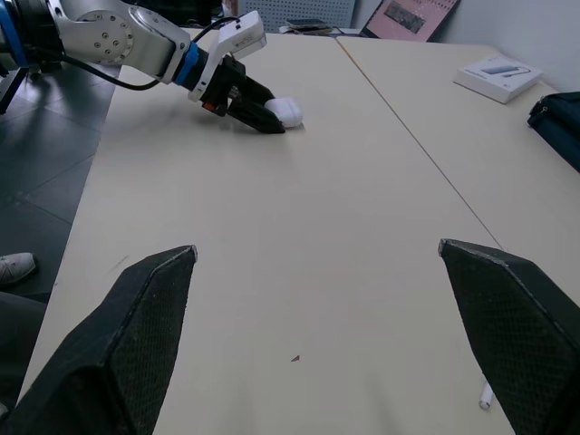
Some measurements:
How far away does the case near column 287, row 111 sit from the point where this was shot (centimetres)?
about 45.1cm
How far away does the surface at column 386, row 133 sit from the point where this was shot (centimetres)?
about 48.9cm
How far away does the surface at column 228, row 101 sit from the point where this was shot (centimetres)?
about 42.1cm
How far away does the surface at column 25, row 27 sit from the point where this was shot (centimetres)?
about 31.4cm
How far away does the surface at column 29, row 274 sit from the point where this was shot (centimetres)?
about 109.3cm
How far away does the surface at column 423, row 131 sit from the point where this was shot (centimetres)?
about 50.9cm
